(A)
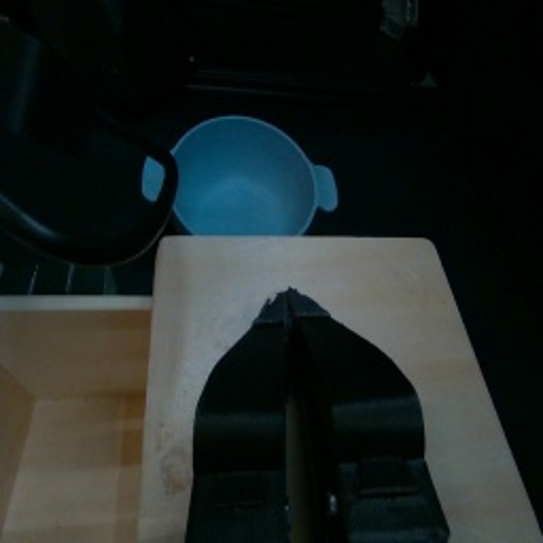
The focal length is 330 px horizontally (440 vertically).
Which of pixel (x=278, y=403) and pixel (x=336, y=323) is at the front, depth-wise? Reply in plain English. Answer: Pixel (x=278, y=403) is closer.
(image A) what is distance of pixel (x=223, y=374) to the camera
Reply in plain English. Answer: The camera is 3.4 inches from pixel (x=223, y=374).
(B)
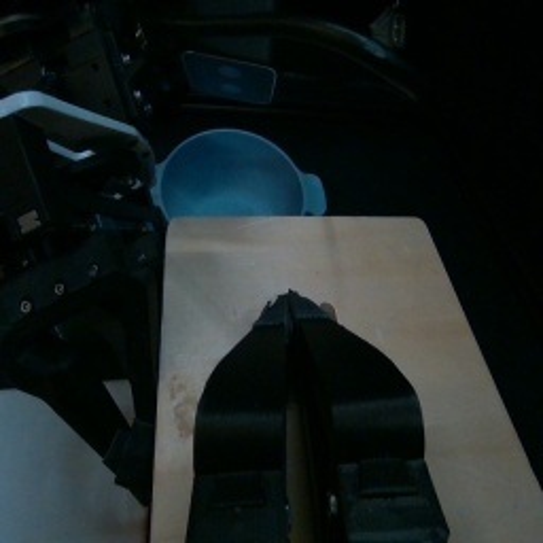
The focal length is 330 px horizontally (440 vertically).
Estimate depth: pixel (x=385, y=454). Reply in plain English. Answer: Approximately 2.8 inches.
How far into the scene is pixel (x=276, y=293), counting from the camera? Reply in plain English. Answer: 6.1 inches.
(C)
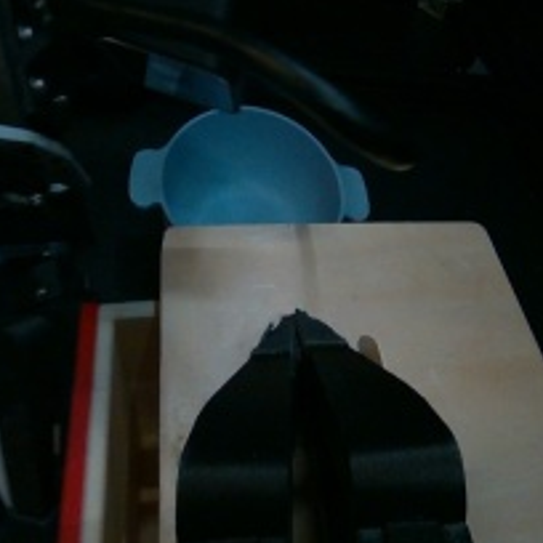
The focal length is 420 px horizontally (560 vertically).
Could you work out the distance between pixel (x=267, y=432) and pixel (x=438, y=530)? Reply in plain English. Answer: Close to 1.3 inches.
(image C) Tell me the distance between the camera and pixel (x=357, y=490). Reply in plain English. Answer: Estimated at 2.8 inches.
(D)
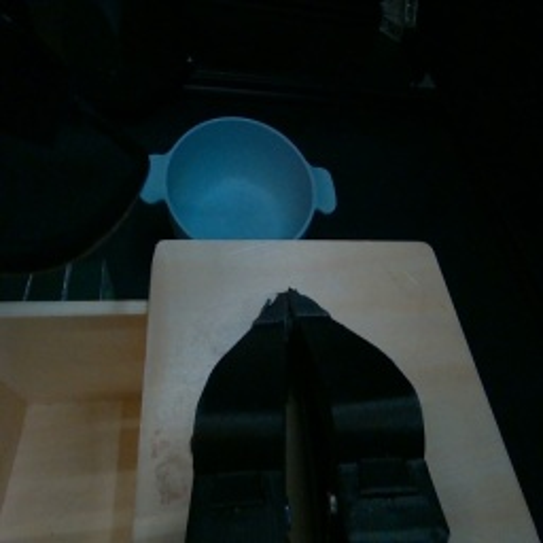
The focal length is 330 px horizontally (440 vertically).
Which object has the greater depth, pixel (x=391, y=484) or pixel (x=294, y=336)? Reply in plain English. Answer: It's pixel (x=294, y=336).
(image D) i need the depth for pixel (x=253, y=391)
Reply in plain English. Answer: Close to 3.1 inches.
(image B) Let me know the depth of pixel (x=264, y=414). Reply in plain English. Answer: Pixel (x=264, y=414) sits about 2.9 inches away.
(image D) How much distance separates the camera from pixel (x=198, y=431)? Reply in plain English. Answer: The depth is 2.9 inches.
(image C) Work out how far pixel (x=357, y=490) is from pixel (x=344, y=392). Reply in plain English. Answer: Approximately 0.9 inches.
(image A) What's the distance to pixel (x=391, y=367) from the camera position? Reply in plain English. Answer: 3.3 inches from the camera.
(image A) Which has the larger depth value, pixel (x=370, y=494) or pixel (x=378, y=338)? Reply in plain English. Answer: Pixel (x=378, y=338), I'd say.
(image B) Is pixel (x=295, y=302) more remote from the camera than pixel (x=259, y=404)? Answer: yes
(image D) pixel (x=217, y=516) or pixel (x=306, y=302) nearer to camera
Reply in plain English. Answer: Should be pixel (x=217, y=516).
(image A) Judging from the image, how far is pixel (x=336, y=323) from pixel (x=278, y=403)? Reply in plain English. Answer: Around 1.6 inches, point to point.
